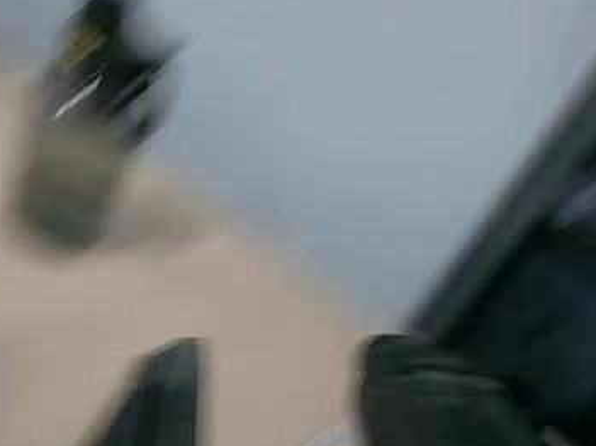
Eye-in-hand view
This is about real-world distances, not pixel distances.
Query: Between pixel column 528, row 246 and pixel column 162, row 373, how far is it?
Result: Taking depth into account, pixel column 162, row 373 and pixel column 528, row 246 are 0.814 m apart.
Query: How much distance separates the camera from pixel column 162, row 373?
Result: Measured from the camera, pixel column 162, row 373 is 0.081 m away.
Query: Answer this for the image: pixel column 151, row 83 closer to the camera than pixel column 345, row 151? (yes/no)
Result: yes
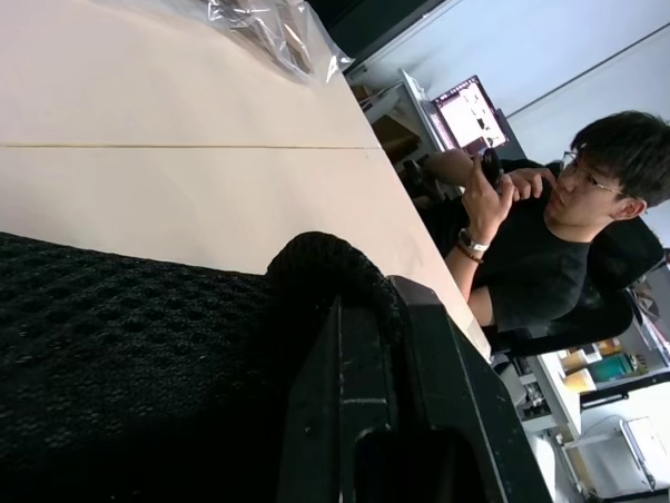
Query: Between pixel column 343, row 159 and pixel column 419, row 218, how far is it?
Result: Taking depth into account, pixel column 419, row 218 and pixel column 343, row 159 are 0.243 m apart.
Query: How much distance separates the camera from pixel column 84, row 216?
Result: Measured from the camera, pixel column 84, row 216 is 0.221 m away.
Query: Answer this for the image: pixel column 104, row 194 closer to the camera than pixel column 419, row 218? (yes/no)
Result: yes
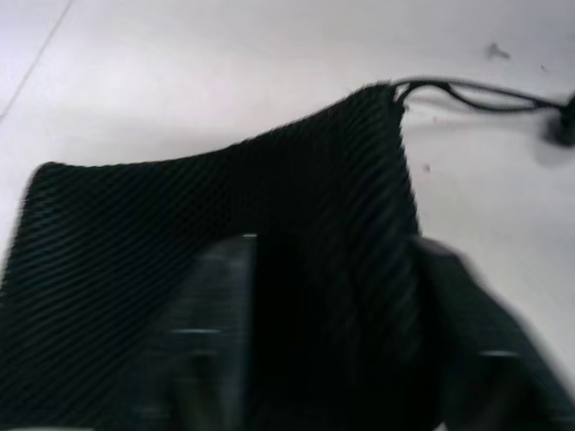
Query: Between pixel column 274, row 107 and pixel column 226, row 289, how far is it?
Result: Taking depth into account, pixel column 226, row 289 and pixel column 274, row 107 are 0.090 m apart.
Query: How much distance separates the camera from pixel column 57, row 54?
Result: Measured from the camera, pixel column 57, row 54 is 0.187 m away.
Query: Answer this for the image: pixel column 503, row 112 closer to the camera than pixel column 226, row 289? (yes/no)
Result: no
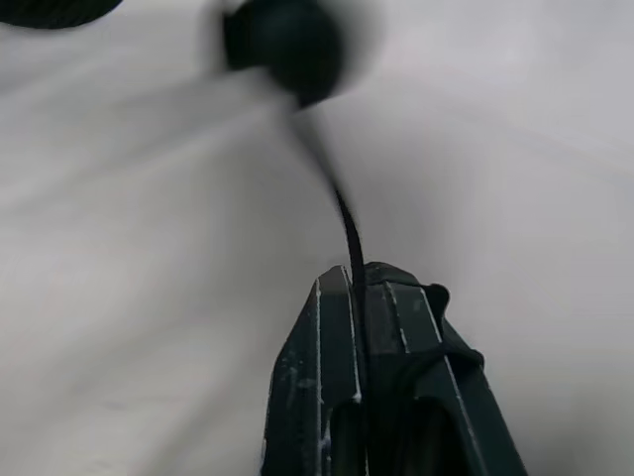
Query: Between pixel column 277, row 378 and pixel column 363, row 341, how far is it?
Result: Taking depth into account, pixel column 363, row 341 and pixel column 277, row 378 are 0.016 m apart.
Query: How much distance separates the camera from pixel column 424, row 294?
Result: Measured from the camera, pixel column 424, row 294 is 0.072 m away.
